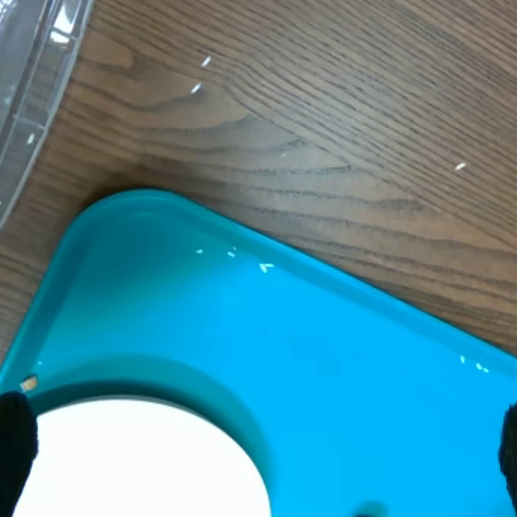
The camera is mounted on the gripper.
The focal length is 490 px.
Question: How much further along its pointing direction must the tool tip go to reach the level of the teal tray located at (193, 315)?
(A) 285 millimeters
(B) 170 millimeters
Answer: B

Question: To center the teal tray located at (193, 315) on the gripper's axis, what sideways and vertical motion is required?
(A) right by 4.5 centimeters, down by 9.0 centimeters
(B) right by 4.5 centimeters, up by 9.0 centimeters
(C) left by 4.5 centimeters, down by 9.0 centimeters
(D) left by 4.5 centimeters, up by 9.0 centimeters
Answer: C

